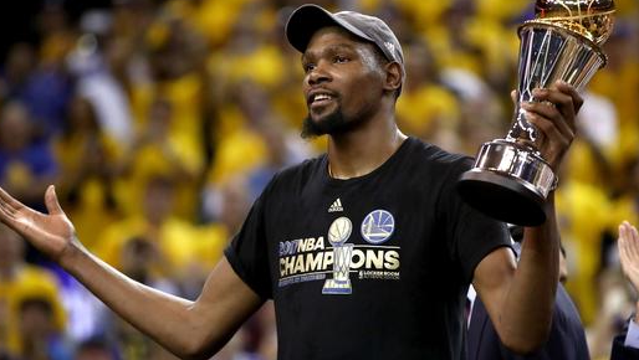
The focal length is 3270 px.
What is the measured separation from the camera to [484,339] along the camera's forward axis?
972cm

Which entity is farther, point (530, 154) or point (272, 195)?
point (272, 195)

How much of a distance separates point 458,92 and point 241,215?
3.43m

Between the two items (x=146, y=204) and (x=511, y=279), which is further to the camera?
(x=146, y=204)

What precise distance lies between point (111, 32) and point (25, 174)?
3724 mm

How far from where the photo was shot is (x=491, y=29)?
81.6ft

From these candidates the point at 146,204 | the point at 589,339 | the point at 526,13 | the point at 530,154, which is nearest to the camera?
the point at 530,154

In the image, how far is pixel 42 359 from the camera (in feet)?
59.3

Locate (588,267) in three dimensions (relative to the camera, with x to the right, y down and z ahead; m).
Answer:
(1.60, 0.52, 19.45)

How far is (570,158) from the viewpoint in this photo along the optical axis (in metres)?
21.0

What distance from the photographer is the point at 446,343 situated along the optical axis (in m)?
8.08

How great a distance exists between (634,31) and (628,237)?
1376cm

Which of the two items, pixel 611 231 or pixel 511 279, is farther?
pixel 611 231

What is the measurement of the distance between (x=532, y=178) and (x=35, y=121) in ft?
54.9

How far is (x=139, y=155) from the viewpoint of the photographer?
72.5 ft

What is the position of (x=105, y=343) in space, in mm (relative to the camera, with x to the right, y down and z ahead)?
(-1131, 862, 17242)

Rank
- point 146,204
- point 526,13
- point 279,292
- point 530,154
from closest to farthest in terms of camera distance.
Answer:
1. point 530,154
2. point 279,292
3. point 146,204
4. point 526,13

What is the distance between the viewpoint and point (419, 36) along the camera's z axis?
24092 millimetres

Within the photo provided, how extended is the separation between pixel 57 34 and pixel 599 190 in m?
7.00

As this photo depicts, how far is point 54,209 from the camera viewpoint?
898cm

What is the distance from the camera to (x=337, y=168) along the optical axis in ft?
28.4

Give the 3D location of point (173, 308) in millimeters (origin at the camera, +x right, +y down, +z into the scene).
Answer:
(-405, 357, 9057)

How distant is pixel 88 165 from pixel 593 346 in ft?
21.3
